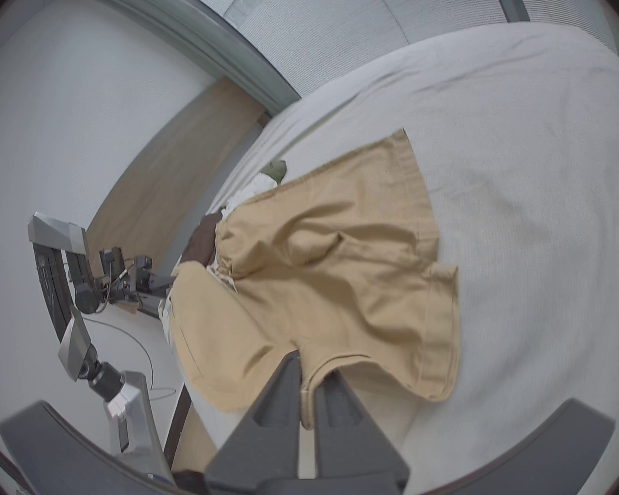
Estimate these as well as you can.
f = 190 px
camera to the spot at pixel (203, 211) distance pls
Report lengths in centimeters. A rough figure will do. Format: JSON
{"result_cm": 96}

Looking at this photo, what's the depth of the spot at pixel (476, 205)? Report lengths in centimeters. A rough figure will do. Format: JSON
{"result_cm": 16}

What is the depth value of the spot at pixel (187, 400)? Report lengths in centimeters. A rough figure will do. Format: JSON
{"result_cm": 90}

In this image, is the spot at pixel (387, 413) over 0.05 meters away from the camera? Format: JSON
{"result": true}

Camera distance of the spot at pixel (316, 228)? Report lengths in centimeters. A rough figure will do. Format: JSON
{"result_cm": 25}

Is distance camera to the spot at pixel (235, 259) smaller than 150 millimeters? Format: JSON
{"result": false}

